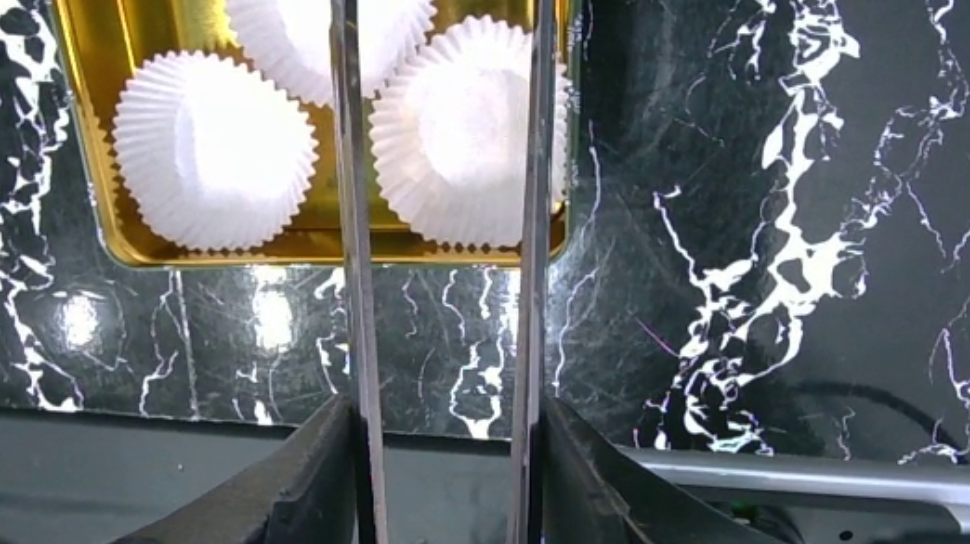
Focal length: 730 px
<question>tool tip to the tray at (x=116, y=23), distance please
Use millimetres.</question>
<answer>205</answer>
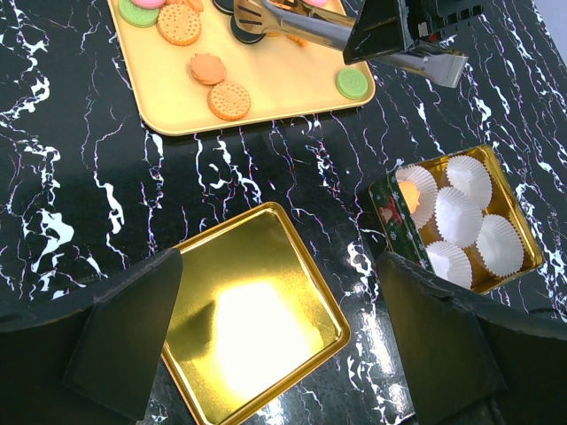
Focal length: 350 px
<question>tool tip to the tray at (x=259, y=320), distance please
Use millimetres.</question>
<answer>224</answer>
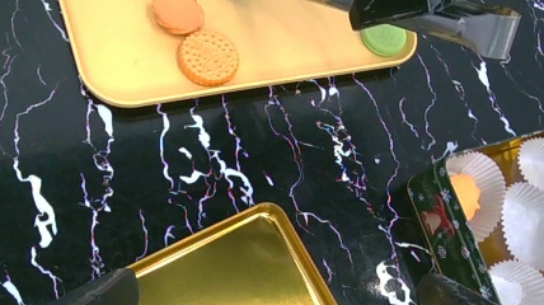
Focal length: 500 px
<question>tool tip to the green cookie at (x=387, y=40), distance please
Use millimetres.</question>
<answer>378</answer>
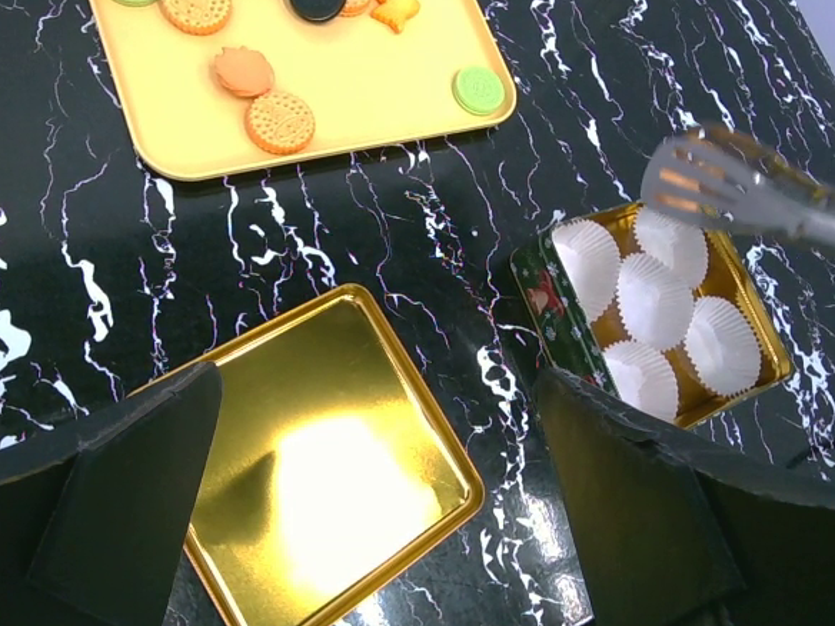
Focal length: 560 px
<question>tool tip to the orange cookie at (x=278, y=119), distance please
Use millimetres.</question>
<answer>300</answer>
